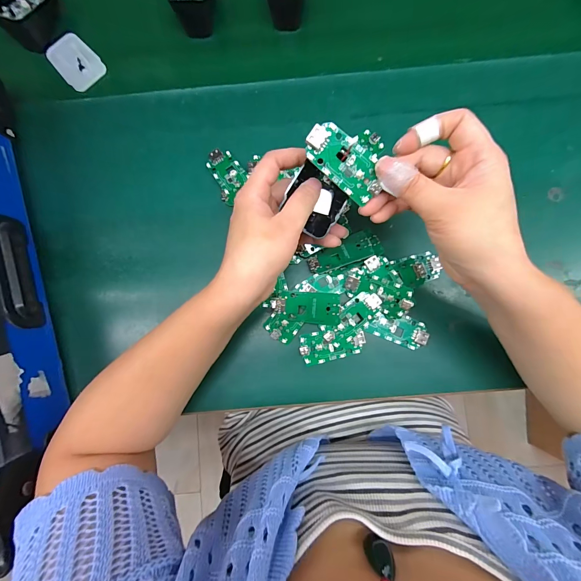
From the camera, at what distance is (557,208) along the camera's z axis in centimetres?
31.4

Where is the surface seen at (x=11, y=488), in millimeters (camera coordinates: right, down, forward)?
(-202, 143, 218)

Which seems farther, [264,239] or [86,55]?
[86,55]

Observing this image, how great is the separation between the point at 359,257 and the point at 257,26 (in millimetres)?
332

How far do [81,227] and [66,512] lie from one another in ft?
0.84

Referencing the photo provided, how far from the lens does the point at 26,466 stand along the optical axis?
0.23 meters

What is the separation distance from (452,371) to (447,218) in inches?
7.28

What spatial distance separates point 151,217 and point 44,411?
0.20 m

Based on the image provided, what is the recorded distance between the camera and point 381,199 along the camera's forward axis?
23.0cm

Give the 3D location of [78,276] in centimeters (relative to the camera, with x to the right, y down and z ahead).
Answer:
(-22.1, -1.4, 31.5)

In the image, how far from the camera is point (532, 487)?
0.766 ft

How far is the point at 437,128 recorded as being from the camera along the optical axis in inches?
7.97

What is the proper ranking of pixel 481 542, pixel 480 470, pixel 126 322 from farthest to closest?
pixel 126 322
pixel 480 470
pixel 481 542

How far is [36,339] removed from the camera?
0.28 m

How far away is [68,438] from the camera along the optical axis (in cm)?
23.1

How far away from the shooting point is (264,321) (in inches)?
12.02

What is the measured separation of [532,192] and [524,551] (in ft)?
1.06

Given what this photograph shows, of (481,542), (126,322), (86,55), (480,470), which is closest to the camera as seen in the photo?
(481,542)

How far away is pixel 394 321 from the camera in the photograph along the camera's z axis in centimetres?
30.2

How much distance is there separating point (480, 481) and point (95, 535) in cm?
25.9

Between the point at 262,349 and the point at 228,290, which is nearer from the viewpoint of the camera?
the point at 228,290

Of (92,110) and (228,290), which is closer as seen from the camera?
(228,290)

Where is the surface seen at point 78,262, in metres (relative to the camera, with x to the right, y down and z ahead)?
(-0.221, -0.029, 0.315)
